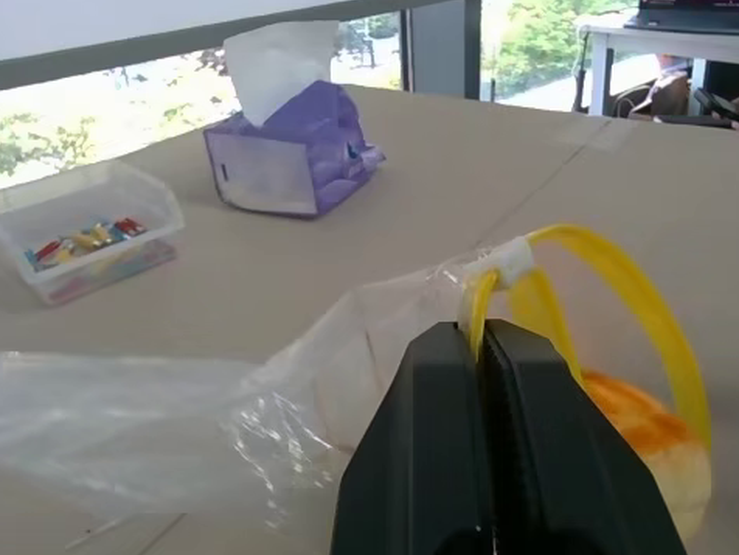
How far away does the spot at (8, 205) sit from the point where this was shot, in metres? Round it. Looks like 0.40 metres.
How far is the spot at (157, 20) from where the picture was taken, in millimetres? Estimated at 738 millimetres.
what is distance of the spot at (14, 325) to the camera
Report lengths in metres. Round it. 0.34 metres or so.
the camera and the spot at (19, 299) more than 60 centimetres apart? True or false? False.
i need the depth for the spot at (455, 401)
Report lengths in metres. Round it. 0.07 metres.
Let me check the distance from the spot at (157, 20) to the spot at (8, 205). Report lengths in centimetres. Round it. My estimate is 42 centimetres.
